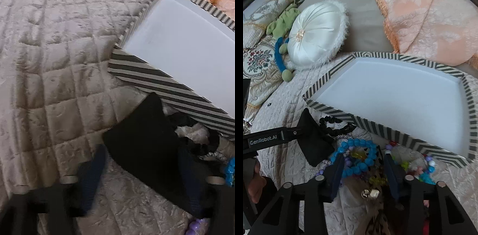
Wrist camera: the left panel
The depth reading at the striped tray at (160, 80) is 0.128 meters.
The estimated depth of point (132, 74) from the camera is 0.139 meters.
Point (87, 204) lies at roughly 0.074 meters from the camera.
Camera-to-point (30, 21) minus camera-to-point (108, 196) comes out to 0.040 meters.
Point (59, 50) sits 0.158 meters from the camera.
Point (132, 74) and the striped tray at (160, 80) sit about 0.025 meters from each other.
